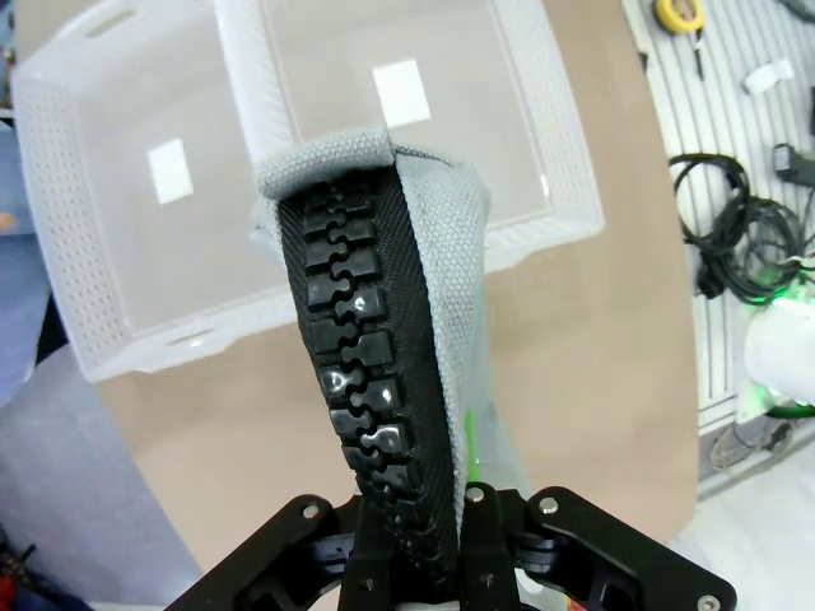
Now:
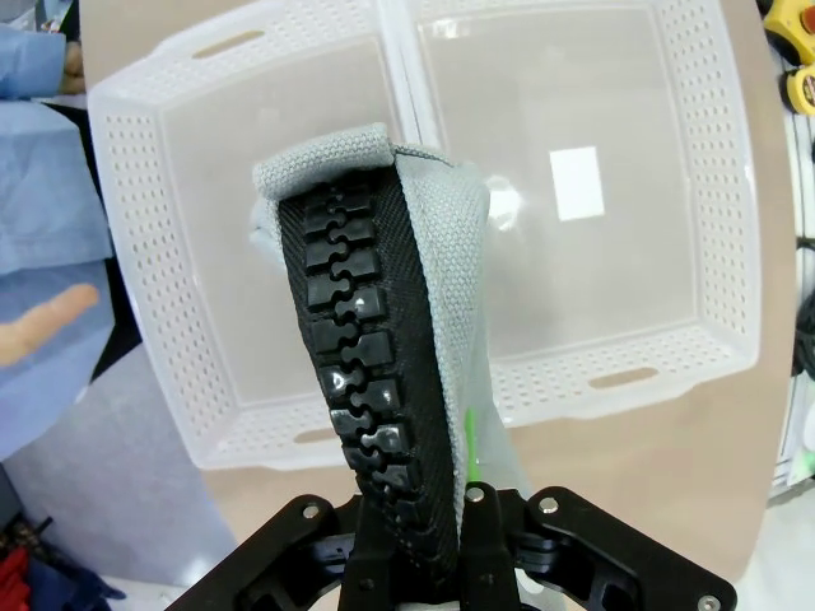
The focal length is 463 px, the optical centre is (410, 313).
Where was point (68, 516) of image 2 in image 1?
[49, 541]
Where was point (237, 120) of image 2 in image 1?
[125, 88]
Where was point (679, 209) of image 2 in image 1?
[511, 106]
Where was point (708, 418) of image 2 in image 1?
[594, 320]
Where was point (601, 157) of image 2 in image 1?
[422, 69]
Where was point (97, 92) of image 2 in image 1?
[19, 74]
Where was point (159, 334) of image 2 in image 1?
[58, 260]
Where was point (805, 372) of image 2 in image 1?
[728, 291]
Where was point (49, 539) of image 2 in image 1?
[34, 568]
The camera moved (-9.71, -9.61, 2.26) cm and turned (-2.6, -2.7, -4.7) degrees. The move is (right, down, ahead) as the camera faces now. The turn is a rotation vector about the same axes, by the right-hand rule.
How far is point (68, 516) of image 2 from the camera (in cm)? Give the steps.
Match in image 1: (49, 541)
Lens distortion: too large to triangulate
Depth by eye ~ 168.8 cm
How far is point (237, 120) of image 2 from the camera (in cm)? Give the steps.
Match in image 1: (125, 88)
Lens distortion: too large to triangulate
Depth by eye ~ 30.9 cm
